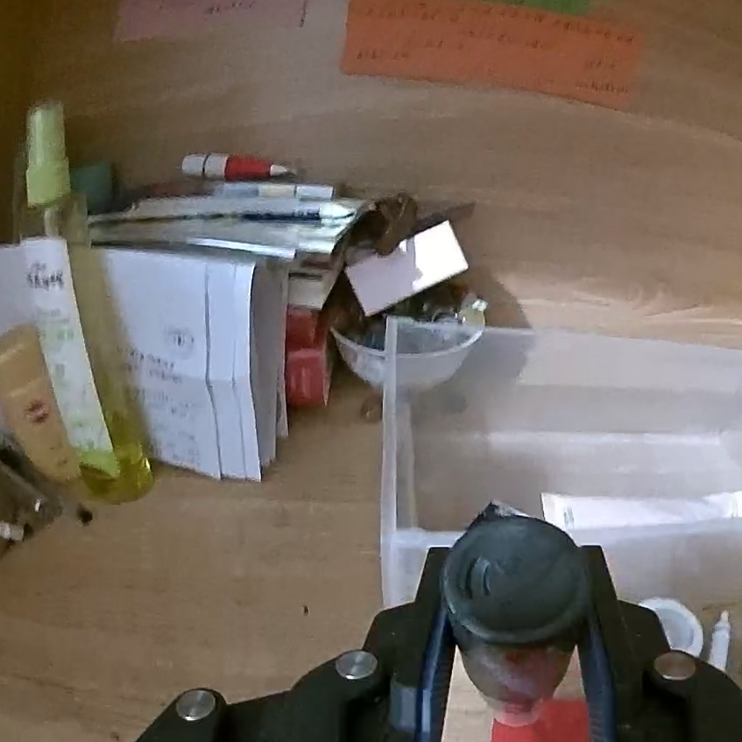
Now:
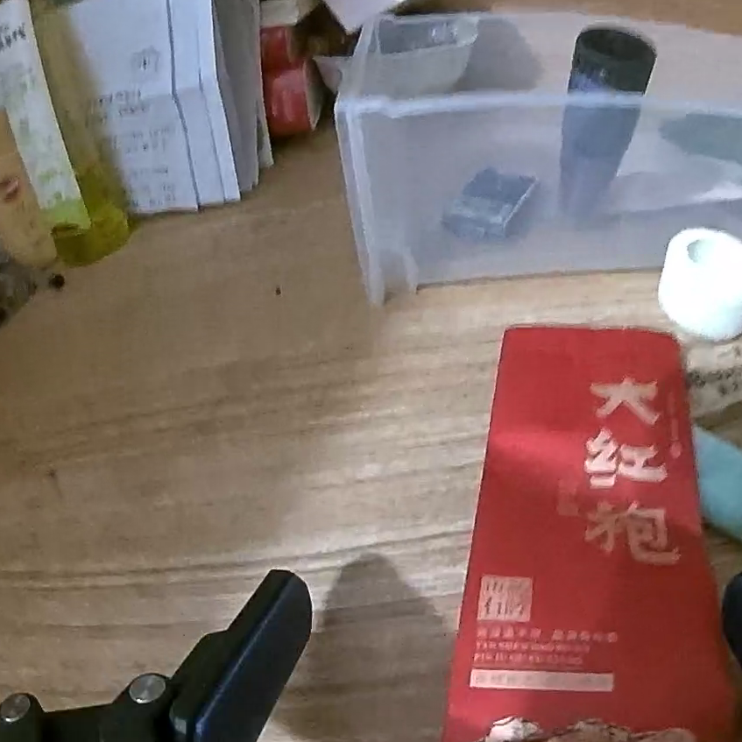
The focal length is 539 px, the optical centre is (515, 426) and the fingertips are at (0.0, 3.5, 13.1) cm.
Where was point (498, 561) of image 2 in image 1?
out of view
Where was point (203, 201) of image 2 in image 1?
[226, 474]
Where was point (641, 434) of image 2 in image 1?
out of view
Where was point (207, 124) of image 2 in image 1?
[237, 415]
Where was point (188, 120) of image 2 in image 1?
[219, 406]
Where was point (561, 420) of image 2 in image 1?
out of view
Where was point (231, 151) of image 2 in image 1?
[256, 439]
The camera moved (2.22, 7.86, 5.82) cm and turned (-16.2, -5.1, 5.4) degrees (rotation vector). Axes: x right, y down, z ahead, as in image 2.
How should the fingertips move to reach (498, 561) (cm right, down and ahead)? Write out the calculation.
Same point in image 1: out of view, so can't triangulate
Depth ≈ 11.0 cm
Right of the camera = (x - centre x) × depth / focal length = (498 - 515) × 11.0 / 539 = -0.3 cm
Down from the camera = (y - centre y) × depth / focal length = (561 - 426) × 11.0 / 539 = 2.8 cm
Offset = (right, down, depth) - fingertips = (-0.3, 2.8, 11.0) - (0.0, 3.5, 13.1) = (-0.3, -0.7, -2.1) cm
Is that point where the fingertips would close? maybe
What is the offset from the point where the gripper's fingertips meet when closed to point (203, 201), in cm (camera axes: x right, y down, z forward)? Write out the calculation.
Same point in image 1: (226, 474)
Lens distortion: too large to triangulate
Depth ≈ 23.0 cm
Right of the camera ≈ -16.4 cm
Down from the camera ≈ -11.8 cm
Offset = (right, down, depth) - fingertips = (-16.4, -11.8, 23.0) - (0.0, 3.5, 13.1) = (-16.4, -15.3, 9.9) cm
Is that point where the fingertips would close? no
